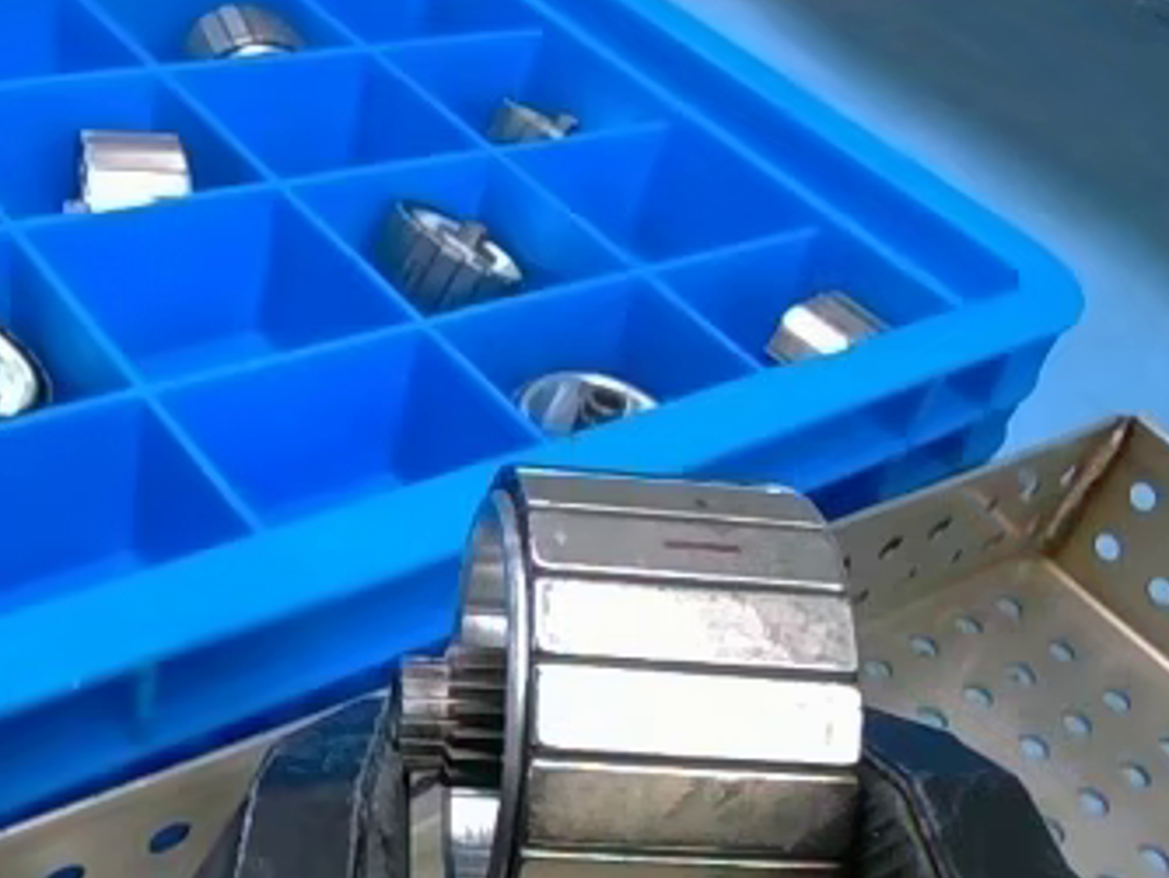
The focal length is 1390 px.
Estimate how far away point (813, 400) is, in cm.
22.9
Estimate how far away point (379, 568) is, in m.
0.18
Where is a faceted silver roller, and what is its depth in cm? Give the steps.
Pixel: (666, 718)
Endpoints: (399, 721), (861, 730)
Size in pixels = sqrt((861 - 399)**2 + (730 - 721)**2) = 462 px
Physical size ~ 3.1 cm
Distance = focal length * physical size / size in pixels = 1390 * 3.1 / 462 = 9.3 cm
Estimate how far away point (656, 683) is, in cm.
8.7
